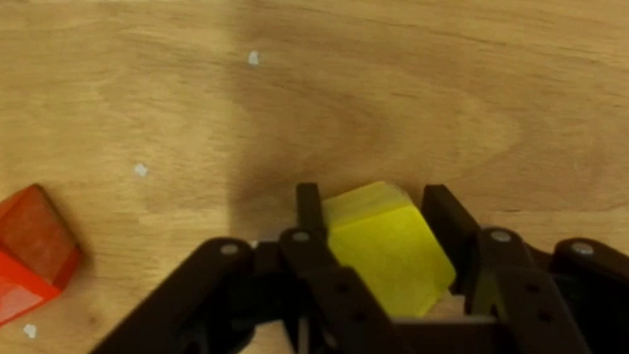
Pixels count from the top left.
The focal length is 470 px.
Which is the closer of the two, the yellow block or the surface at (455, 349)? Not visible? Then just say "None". surface at (455, 349)
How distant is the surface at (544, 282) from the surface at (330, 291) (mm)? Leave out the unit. 45
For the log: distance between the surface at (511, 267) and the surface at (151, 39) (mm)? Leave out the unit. 131
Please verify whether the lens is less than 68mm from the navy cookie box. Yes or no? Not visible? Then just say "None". None
